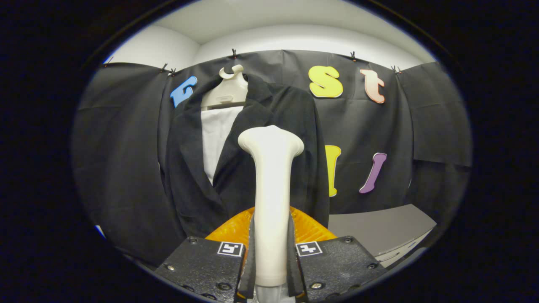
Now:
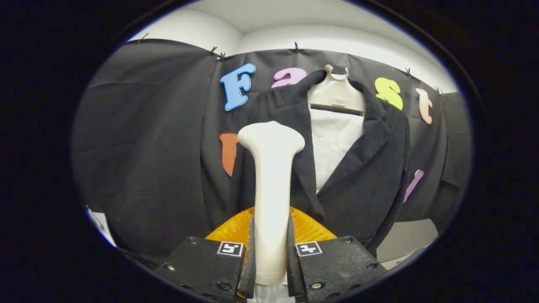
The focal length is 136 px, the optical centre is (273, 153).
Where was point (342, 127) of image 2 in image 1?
[225, 120]
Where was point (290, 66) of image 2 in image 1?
hidden
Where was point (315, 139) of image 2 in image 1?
[205, 136]
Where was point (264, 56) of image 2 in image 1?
[205, 67]
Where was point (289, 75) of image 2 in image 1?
hidden
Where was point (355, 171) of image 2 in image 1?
[234, 157]
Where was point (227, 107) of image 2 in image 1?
hidden
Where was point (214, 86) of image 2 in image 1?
[165, 102]
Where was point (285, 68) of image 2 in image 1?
hidden
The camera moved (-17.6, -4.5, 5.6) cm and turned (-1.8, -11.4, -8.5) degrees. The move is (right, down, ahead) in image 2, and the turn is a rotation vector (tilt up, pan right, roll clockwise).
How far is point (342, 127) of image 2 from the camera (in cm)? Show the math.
Same point in image 1: (225, 120)
Lens distortion: too large to triangulate
Depth by eye: about 24.1 cm
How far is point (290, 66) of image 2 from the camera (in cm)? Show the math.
Same point in image 1: hidden, so can't triangulate
Depth by eye: about 66.5 cm
